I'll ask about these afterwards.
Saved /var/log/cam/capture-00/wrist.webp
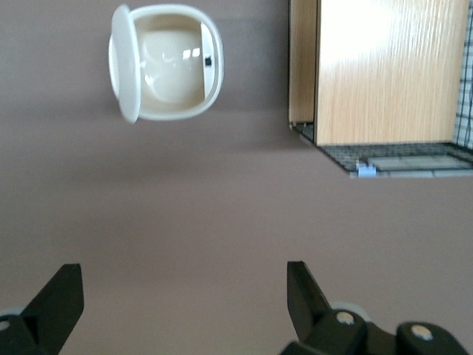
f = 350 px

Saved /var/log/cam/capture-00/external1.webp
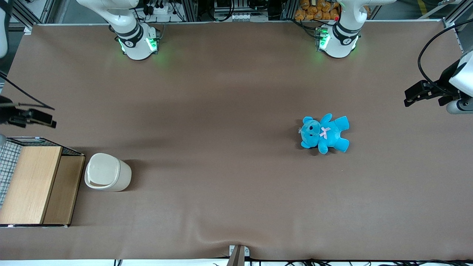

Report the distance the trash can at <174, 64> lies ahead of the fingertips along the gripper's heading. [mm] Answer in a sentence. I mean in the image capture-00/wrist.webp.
For the fingertips to be even with the trash can at <174, 64>, the arm must advance 395 mm.
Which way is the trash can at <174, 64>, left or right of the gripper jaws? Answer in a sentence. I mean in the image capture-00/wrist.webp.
In the photo, the trash can at <174, 64> is found to the left of the gripper.
